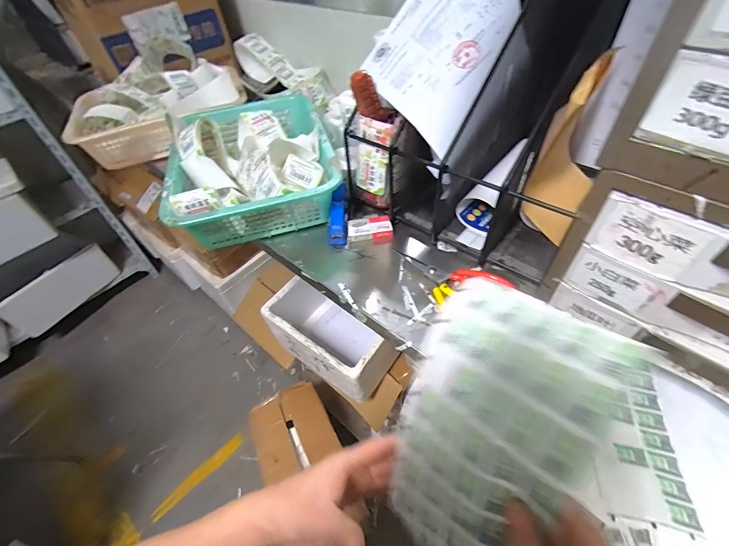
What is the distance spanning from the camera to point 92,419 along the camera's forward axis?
159.5 centimetres

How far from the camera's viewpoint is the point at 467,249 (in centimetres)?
49.9

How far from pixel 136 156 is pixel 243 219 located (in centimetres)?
43.2

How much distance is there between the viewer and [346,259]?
1.746 ft

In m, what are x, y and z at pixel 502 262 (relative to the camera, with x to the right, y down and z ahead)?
(0.192, -0.015, 0.475)

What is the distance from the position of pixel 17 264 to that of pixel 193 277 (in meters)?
0.688

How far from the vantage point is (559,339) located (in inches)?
7.51

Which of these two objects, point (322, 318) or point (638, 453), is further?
point (322, 318)

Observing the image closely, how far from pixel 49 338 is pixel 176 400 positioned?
2.797 ft

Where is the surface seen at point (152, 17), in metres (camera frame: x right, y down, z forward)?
(-0.508, -0.613, 0.816)

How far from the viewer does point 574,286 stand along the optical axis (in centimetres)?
32.6

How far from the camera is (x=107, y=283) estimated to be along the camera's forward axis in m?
1.838

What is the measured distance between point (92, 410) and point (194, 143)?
1672 millimetres

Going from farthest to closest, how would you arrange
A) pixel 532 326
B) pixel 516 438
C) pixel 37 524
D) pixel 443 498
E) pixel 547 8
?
pixel 37 524 → pixel 547 8 → pixel 443 498 → pixel 532 326 → pixel 516 438

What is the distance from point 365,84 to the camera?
449 millimetres

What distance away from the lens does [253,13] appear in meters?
0.958

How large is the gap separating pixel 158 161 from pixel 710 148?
3.040 ft

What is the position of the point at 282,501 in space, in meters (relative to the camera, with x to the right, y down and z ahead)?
(-0.063, 0.174, 0.259)

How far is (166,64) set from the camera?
33.29 inches

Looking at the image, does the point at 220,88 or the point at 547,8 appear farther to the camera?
the point at 220,88

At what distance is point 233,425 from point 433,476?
1.405m

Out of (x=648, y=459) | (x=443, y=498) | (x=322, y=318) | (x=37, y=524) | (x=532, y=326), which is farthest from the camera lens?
(x=37, y=524)

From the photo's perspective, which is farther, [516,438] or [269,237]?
[269,237]
